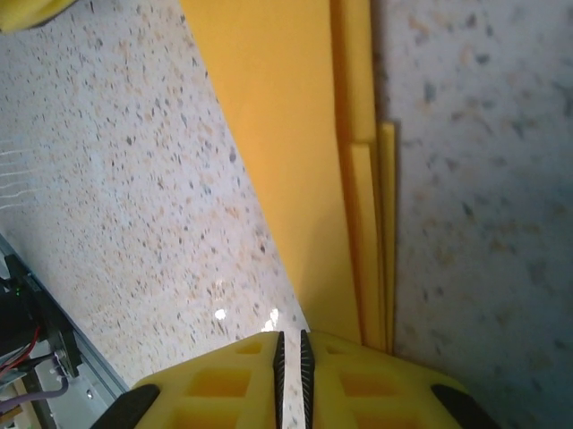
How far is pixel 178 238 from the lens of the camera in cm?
13.4

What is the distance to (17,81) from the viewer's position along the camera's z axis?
21.5 centimetres

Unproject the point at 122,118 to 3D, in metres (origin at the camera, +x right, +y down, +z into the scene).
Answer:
(-0.065, -0.039, 0.136)

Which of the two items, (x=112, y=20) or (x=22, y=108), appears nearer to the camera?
(x=112, y=20)

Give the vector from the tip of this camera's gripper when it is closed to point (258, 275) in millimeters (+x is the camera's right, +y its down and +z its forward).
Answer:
(-10, -17, 14)

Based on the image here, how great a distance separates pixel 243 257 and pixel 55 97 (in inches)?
5.73

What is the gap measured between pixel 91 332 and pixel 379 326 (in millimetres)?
280

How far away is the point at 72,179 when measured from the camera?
19.8cm

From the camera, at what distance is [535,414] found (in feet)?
0.21

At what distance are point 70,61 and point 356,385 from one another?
0.17 m

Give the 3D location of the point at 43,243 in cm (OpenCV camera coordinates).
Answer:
(-21.4, 2.2, 30.4)

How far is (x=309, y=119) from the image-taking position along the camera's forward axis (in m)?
0.07

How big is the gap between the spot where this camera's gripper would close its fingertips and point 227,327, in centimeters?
4.3

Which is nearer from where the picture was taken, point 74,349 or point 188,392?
point 188,392

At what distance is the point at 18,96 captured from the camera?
222mm

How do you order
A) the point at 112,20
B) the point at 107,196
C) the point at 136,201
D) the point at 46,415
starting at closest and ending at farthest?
the point at 112,20, the point at 136,201, the point at 107,196, the point at 46,415

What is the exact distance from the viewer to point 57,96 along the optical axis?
0.577 feet

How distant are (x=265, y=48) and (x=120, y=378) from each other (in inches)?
10.89

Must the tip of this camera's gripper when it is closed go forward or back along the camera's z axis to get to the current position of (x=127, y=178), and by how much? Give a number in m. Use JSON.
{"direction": "forward", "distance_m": 0.056}

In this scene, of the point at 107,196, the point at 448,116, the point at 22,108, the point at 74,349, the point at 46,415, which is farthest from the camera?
the point at 46,415

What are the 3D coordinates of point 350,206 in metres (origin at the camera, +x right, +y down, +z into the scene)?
(0.013, -0.002, 0.072)

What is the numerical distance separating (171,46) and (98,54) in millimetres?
52

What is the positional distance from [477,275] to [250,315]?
7.5cm

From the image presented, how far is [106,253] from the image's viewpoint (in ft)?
0.65

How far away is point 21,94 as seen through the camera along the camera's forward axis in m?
0.22

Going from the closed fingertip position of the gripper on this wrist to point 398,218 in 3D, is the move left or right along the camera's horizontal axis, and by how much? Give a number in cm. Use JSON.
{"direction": "right", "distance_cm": 2.1}
